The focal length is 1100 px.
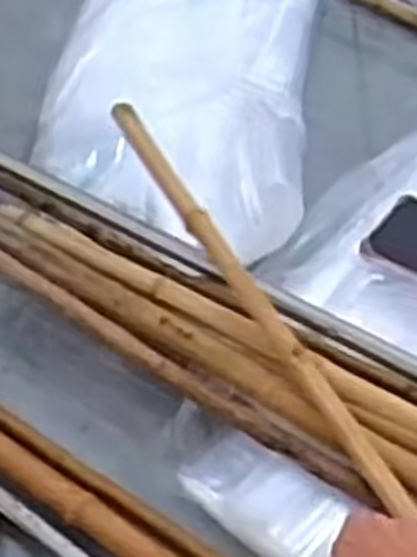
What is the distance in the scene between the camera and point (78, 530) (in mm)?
755

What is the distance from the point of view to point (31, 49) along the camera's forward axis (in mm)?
1329

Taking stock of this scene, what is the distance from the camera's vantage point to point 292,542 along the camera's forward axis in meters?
0.725

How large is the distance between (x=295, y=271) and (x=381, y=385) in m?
0.134

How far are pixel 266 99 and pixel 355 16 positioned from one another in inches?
10.85

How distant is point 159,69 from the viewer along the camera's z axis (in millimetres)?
1033

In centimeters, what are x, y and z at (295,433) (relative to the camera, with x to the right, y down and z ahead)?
(6.0, 10.7, 75.8)

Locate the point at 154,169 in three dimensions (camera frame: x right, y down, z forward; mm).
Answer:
(-44, -90, 915)

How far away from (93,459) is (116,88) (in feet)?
1.262

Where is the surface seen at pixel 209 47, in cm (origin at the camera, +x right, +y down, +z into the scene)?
(0.1, -21.3, 102.1)

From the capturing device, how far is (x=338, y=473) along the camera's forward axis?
2.433 ft

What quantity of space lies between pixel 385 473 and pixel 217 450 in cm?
13.4

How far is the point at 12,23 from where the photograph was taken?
132.7cm

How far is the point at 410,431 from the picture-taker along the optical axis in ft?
2.472

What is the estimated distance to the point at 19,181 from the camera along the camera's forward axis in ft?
3.160

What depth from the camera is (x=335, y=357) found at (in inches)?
31.84
